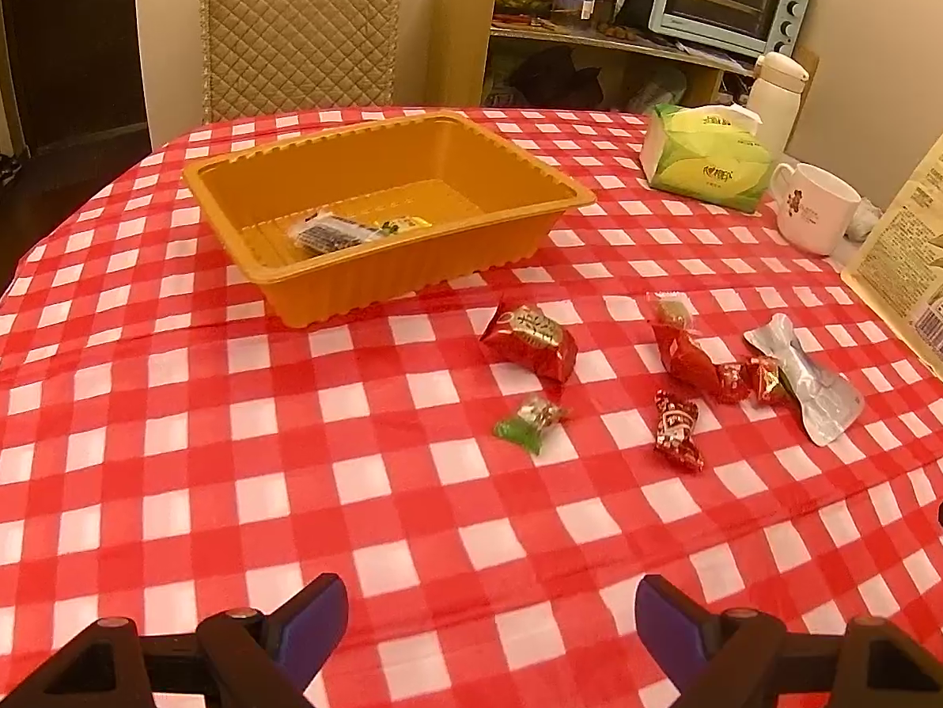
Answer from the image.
If a hook dragged the padded chair near (303, 31) horizontally until it lined up with the picture's centre, would it move left or right?

Right.

If depth is the z coordinate along the optical axis, pointing away from the lens, is the depth of the red candy near (676, 431) higher than that of the padded chair near (303, 31)?

No.

From the camera's view, which side of the red candy near (676, 431) should you push, left or right, to slide it toward the green candy near (528, 423)?

Right.

In a top-to-bottom list of what's in the photo, would the padded chair near (303, 31) be placed after the red candy near (676, 431)?

No.

The green tissue pack near (710, 157) sits toward which compass direction, east or west, if this photo was taken with the camera level and looking south?

West.

Viewing this image upside down (turned, not mirrored), which side of the green candy near (528, 423) is the red candy near (676, 431) on, right or left?

Left.

